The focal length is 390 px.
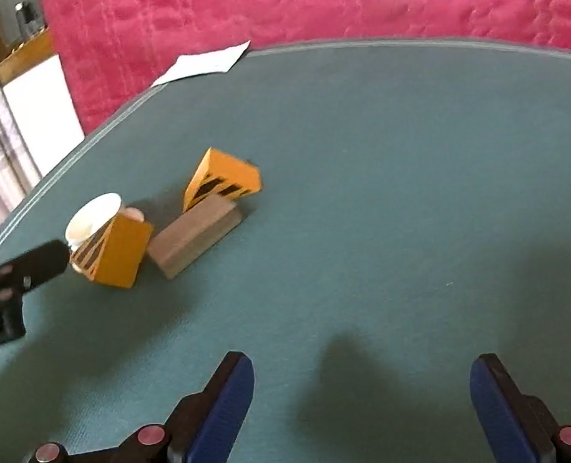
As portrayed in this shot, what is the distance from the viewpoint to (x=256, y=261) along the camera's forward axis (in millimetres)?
212

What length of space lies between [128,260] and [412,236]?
0.163m

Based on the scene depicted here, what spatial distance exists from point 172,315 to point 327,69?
0.350m

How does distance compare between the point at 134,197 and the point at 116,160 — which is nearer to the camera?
the point at 134,197

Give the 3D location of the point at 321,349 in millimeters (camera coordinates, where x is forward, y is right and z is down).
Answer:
(160, 15, 51)

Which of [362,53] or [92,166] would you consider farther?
[362,53]

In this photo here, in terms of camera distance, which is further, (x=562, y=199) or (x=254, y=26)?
(x=254, y=26)

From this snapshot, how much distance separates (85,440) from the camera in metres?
0.150

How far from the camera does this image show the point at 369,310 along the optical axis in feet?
0.558

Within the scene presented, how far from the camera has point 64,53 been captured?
77.4 cm

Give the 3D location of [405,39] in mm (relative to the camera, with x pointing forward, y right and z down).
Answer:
(478, 157, -277)

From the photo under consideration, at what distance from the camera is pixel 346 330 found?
0.541 feet

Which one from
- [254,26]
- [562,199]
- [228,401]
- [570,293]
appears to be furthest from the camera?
[254,26]

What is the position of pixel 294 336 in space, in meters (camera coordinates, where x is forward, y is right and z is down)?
(0.170, 0.003, 0.047)

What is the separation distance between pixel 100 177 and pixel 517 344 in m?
0.378

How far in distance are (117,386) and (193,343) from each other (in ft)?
0.157

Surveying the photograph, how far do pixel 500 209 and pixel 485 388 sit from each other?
142 mm

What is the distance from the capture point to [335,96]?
0.362m

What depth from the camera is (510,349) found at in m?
0.135

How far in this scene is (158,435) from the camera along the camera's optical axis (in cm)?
7.5

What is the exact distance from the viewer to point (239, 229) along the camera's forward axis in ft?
0.779

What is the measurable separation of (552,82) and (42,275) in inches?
18.28

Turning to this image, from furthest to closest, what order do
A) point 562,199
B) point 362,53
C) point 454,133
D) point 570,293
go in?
1. point 362,53
2. point 454,133
3. point 562,199
4. point 570,293
